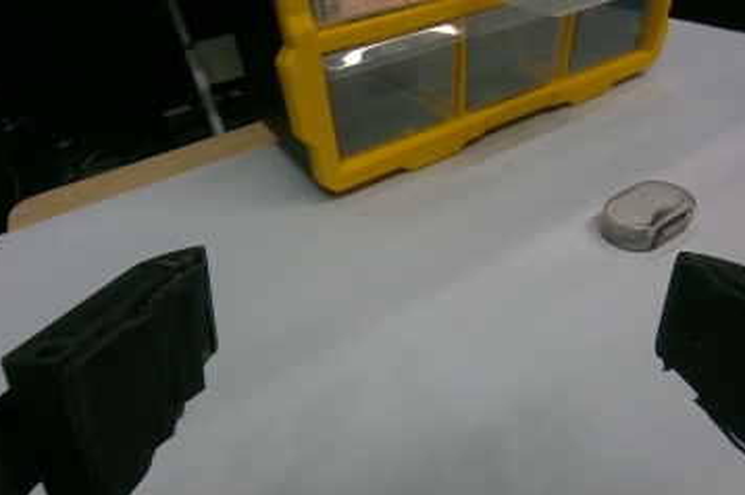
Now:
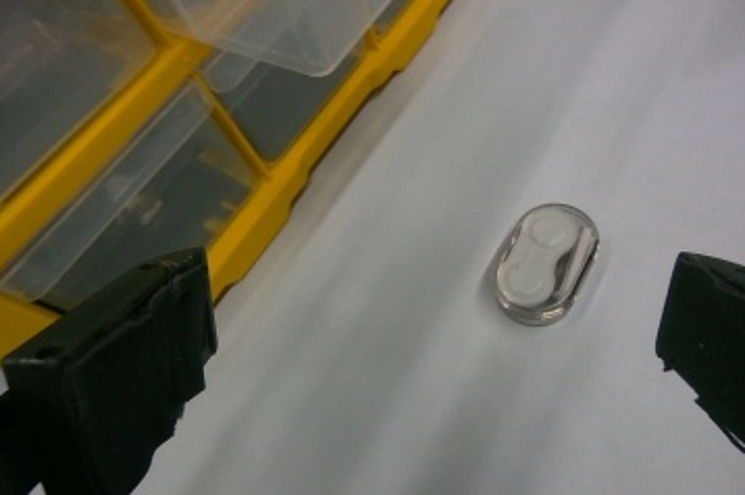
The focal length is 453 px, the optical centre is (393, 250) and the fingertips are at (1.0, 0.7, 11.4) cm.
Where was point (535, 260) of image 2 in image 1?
[641, 205]
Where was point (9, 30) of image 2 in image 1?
out of view
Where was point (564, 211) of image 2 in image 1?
[674, 188]
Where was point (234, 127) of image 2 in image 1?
[463, 65]
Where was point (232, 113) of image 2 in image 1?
[466, 56]
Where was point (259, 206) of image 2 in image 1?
[444, 130]
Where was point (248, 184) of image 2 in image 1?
[444, 116]
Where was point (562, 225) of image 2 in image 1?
[670, 195]
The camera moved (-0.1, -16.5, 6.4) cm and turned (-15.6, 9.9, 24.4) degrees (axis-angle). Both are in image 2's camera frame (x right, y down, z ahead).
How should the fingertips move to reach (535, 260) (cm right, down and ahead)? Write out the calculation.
Same point in image 1: (641, 205)
Lens distortion: small
Corrected for the turn = (641, 205) rotated by (15.6, -9.9, -24.4) degrees = (500, -2)
Parallax in y = -2 - 260 = -262 px
Pixels from centre = -2 - 250 = -252 px
Depth = (focal length * move down - pixels from centre * move ahead) / parallax = (453 * (-16.5) - (-252) * 6.4) / (-262) = (-7474.5 - (-1612.8)) / (-262) = -5861.7 / (-262) = 22.4 cm
Right of the camera = (x - centre x) * depth / focal length = (535 - 393) * 22.4 / 453 = 7.0 cm
Down from the camera = (y - centre y) * depth / focal length = (260 - 250) * 22.4 / 453 = 0.5 cm
From the fingertips = (right, down, depth) - fingertips = (7.0, 0.5, 22.4) - (1.0, 0.7, 11.4) = (6.0, -0.2, 11.0) cm
Is that point where the fingertips would close? no
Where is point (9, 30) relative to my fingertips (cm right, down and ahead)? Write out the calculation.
Same point in image 1: out of view, so can't triangulate
Estimated depth: about 15.2 cm
Right of the camera: about -13.0 cm
Down from the camera: about -7.5 cm
From the fingertips = (right, down, depth) - fingertips = (-13.0, -7.5, 15.2) - (1.0, 0.7, 11.4) = (-14.0, -8.2, 3.8) cm
Is that point where the fingertips would close? no
